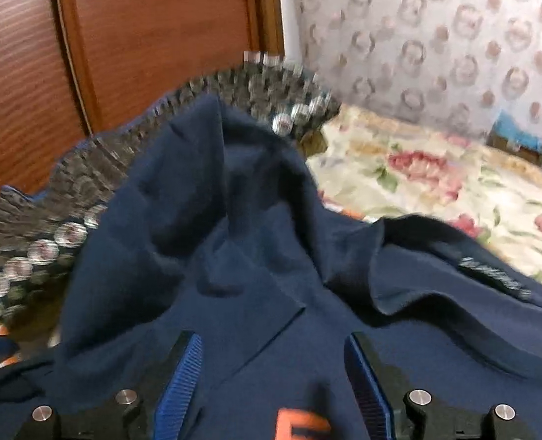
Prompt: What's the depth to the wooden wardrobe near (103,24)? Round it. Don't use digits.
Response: fifty-nine centimetres

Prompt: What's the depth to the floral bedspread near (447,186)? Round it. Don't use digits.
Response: seventy-five centimetres

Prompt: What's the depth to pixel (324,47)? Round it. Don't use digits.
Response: one hundred seventy-seven centimetres

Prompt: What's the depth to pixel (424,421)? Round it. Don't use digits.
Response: six centimetres

